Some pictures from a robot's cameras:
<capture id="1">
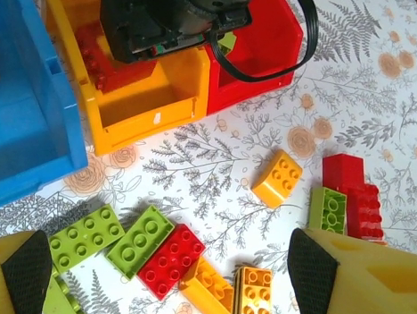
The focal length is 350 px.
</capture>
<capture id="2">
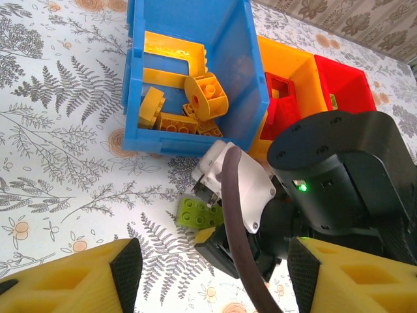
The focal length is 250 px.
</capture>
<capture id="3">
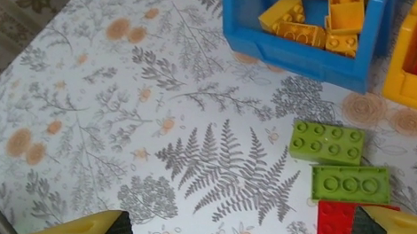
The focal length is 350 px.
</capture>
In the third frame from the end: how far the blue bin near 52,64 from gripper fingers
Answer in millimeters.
184

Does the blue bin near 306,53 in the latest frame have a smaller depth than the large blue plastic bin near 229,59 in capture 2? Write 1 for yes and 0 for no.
1

